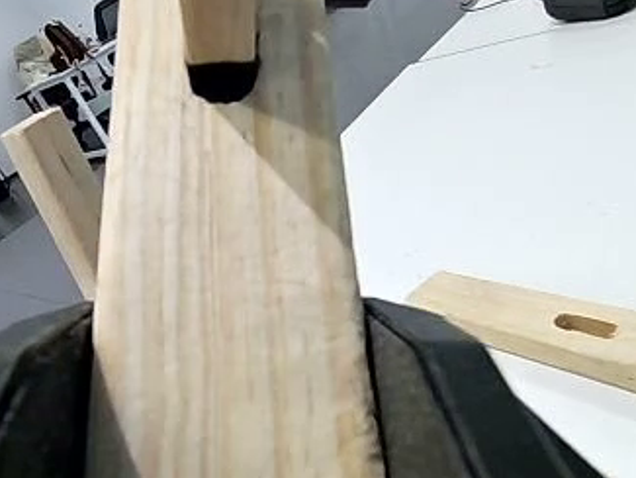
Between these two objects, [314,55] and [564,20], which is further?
[564,20]

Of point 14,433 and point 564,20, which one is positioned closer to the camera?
point 14,433

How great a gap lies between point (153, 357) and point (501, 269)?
1.083ft

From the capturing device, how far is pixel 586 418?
10.55 inches

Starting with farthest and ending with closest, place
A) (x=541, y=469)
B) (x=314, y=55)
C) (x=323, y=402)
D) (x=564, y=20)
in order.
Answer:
(x=564, y=20) → (x=314, y=55) → (x=323, y=402) → (x=541, y=469)

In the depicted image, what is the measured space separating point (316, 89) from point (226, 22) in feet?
0.06

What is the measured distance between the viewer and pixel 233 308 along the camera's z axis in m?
0.09

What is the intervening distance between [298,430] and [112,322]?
3.2 centimetres

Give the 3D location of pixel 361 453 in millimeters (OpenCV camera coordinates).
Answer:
(6, 29, 78)

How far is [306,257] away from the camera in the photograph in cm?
9.3

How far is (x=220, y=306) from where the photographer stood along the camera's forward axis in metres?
0.09

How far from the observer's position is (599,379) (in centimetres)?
27.4

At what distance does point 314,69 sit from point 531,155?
1.345 feet

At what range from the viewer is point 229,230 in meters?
0.10

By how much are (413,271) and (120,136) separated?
331 mm

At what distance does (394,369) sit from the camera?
80 mm

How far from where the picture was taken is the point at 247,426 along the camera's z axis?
0.08 meters

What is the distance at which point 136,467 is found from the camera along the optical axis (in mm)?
74

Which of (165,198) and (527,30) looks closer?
(165,198)

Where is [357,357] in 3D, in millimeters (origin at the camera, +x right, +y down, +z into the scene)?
(6, 17, 85)

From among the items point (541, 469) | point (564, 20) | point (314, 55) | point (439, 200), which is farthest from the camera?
point (564, 20)

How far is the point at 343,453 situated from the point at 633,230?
0.34 meters

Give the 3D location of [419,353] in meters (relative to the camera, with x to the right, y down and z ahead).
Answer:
(0.013, 0.015, 0.076)
